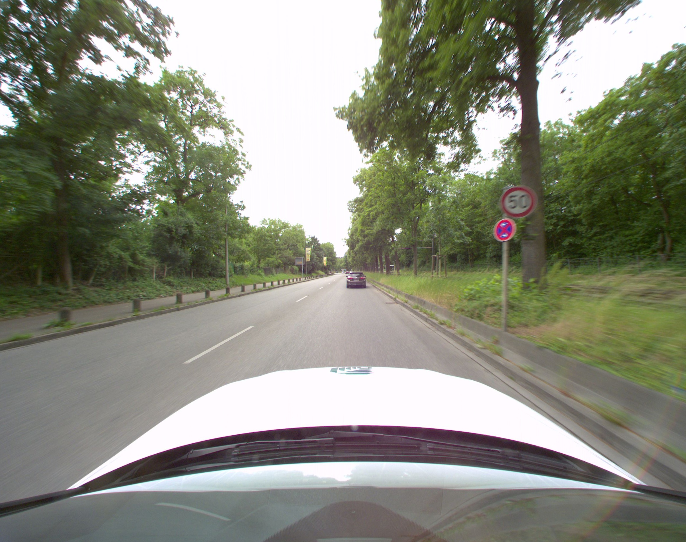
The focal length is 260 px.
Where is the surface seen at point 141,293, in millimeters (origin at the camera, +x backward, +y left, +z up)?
(-15036, 12092, -1369)

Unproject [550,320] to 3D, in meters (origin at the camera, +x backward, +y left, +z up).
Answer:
(-4.36, -3.45, -0.85)

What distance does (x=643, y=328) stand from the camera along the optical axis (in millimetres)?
3788

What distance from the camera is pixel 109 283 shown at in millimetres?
14339

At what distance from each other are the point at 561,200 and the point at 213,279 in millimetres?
32049

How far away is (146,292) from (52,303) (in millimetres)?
4449

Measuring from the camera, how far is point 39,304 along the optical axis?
10.2 meters

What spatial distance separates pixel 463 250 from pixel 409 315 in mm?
36857

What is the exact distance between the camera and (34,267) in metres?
11.4

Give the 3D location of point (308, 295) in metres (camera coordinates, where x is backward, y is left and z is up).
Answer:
(-16.24, 2.48, -1.61)

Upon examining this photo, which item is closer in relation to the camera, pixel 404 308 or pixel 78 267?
pixel 404 308

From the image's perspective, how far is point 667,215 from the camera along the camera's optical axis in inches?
643

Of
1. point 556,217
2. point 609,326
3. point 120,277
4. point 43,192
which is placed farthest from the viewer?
point 556,217

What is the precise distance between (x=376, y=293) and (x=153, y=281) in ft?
50.9

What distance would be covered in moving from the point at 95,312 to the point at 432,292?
42.7ft

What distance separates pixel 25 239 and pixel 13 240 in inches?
40.8

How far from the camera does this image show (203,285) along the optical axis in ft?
70.0

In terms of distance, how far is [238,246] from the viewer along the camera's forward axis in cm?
4186

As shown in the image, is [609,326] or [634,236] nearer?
[609,326]

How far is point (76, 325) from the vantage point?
7.52 metres

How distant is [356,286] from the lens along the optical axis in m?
25.2

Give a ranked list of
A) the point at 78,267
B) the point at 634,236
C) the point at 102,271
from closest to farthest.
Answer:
the point at 78,267 < the point at 102,271 < the point at 634,236

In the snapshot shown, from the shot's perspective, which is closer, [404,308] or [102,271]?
[404,308]
